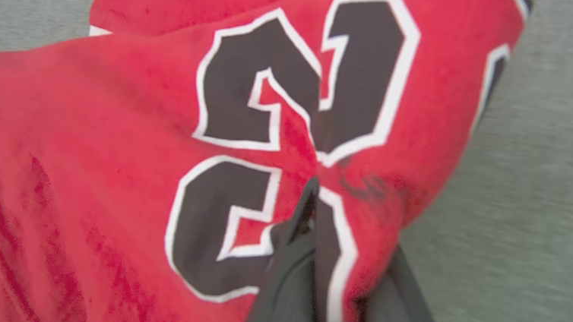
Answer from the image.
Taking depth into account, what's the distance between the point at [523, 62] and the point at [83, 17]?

0.21 m

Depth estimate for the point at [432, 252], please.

0.13 m

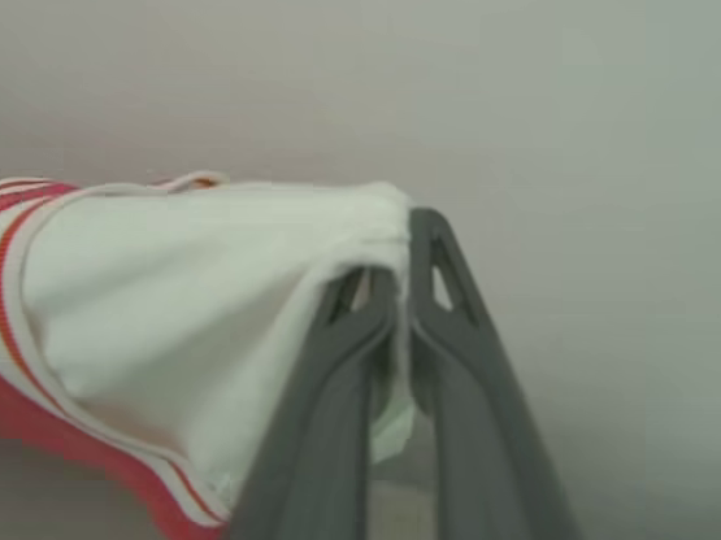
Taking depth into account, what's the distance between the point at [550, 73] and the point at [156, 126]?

0.21 m

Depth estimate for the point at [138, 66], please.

0.32 m

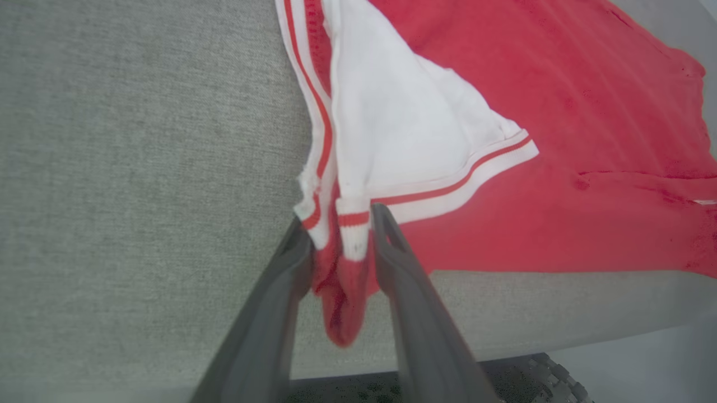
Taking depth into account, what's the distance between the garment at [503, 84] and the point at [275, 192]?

0.17 m

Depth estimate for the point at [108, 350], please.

0.11 m

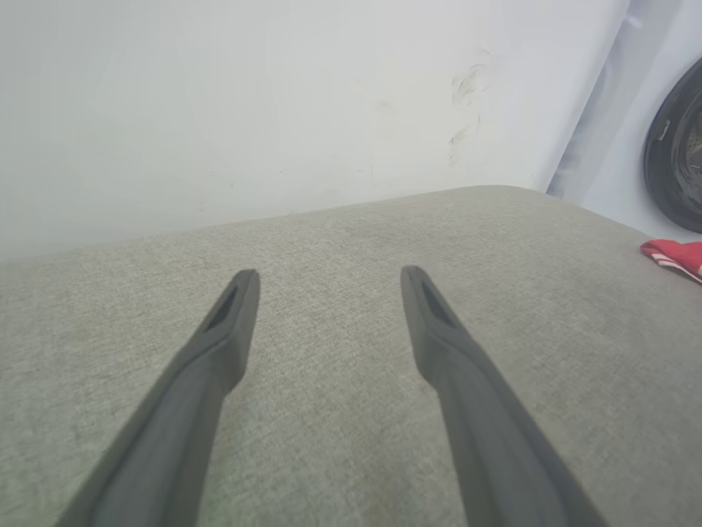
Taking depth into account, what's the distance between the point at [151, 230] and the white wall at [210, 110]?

0.16 m

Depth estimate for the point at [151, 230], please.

0.42 m

